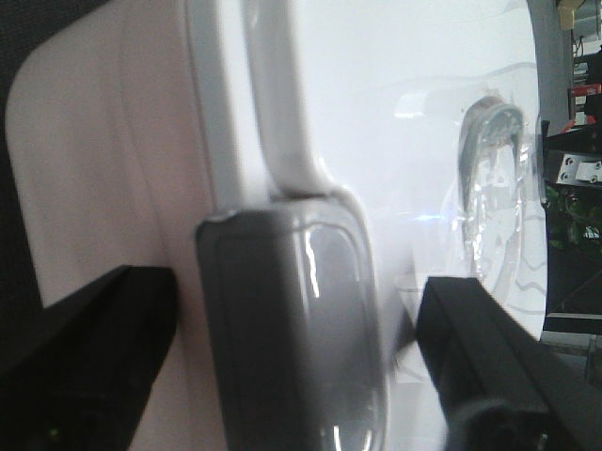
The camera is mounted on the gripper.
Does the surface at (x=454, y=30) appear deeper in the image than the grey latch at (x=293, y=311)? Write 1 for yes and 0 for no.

1

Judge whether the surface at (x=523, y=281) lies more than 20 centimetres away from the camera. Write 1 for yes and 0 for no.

1

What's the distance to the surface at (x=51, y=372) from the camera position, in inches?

3.0 inches

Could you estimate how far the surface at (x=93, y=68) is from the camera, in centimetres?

10.1 centimetres

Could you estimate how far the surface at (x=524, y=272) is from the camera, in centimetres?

25.9 centimetres

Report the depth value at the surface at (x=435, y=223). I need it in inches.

5.8 inches

